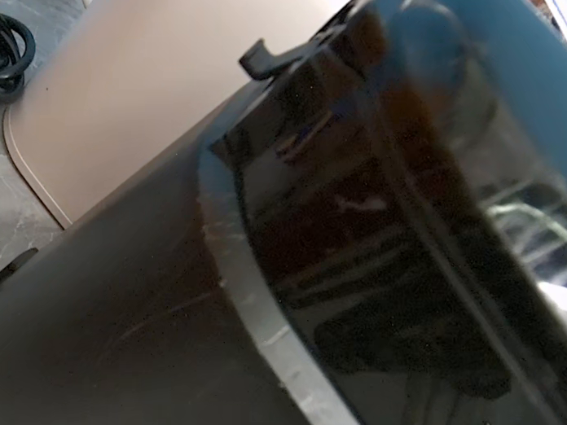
The point at x=120, y=306: more than 18 cm from the lens or not?
Answer: No.
Out of the point at x=91, y=326 and the point at x=412, y=122, which one is the farther away?
Answer: Of the point at x=91, y=326 and the point at x=412, y=122, the one with the larger depth is the point at x=91, y=326.
Is the point at x=246, y=2 less than 15 cm from the camera?
Answer: No.
please estimate depth for the point at x=347, y=190
Report lengths in cm.
Answer: The camera is separated from the point at x=347, y=190 by 10.8 cm.
